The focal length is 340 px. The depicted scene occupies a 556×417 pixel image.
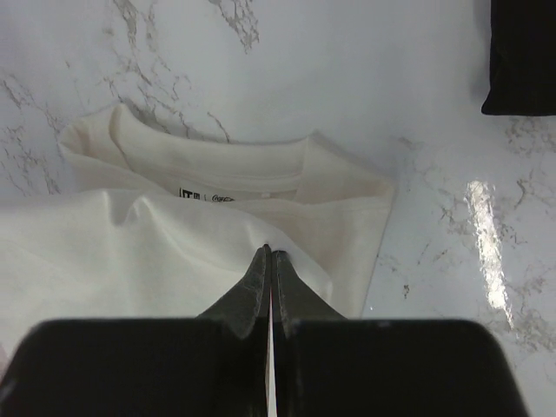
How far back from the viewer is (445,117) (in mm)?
170

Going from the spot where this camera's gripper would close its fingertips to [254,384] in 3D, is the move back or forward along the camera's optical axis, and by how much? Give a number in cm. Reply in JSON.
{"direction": "back", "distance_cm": 9.0}

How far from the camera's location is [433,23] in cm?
16.2

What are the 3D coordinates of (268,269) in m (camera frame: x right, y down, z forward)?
(-0.003, 0.021, 0.117)

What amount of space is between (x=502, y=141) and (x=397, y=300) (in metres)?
0.104

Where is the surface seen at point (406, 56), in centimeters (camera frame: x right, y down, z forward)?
(6.5, -7.7, 17.0)

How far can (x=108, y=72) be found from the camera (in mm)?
246

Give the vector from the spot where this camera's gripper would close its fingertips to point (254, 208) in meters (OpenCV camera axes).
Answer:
(-0.011, -0.021, 0.058)

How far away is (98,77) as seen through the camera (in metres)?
0.251

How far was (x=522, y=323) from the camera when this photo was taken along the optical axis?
0.180m

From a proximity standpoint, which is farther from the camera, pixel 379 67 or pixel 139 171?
pixel 139 171

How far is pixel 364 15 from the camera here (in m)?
0.172

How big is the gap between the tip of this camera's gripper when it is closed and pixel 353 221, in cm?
6.4

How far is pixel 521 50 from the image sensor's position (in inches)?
5.37

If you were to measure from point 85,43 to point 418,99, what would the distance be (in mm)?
235

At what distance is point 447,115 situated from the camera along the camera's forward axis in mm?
169

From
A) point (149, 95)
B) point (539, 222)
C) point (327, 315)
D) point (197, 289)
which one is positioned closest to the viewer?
point (327, 315)

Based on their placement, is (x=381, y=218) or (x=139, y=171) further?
(x=139, y=171)

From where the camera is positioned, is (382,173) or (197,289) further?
(197,289)

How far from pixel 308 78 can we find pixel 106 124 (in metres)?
0.154

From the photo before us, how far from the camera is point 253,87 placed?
0.205 m

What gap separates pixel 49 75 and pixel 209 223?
0.201m

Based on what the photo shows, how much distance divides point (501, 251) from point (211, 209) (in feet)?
0.514

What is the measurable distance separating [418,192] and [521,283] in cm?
7.0

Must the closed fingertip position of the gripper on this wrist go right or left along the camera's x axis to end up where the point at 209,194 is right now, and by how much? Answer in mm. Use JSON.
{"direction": "left", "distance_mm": 43}

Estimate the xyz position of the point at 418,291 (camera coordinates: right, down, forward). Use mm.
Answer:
(83, 48, 198)

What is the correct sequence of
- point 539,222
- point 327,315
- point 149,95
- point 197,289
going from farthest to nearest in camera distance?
point 149,95 > point 197,289 > point 539,222 > point 327,315
